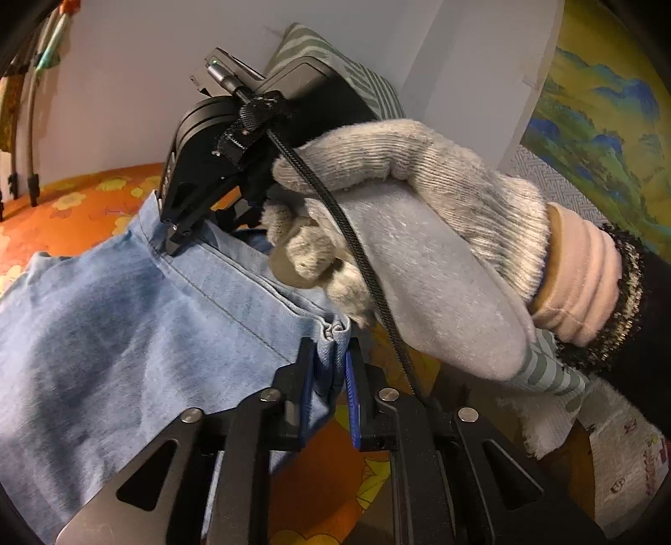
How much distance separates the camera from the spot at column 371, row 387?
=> It's 79mm away.
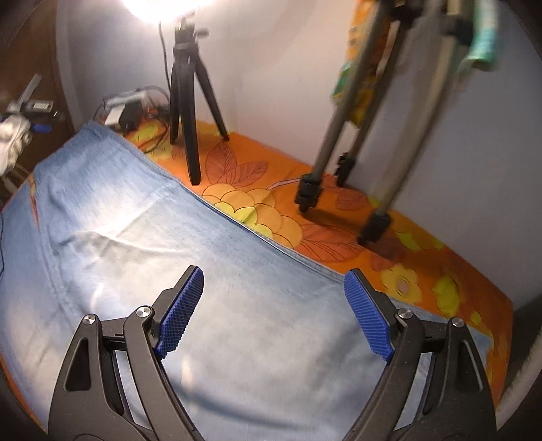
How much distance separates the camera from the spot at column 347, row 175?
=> It's 280mm away.
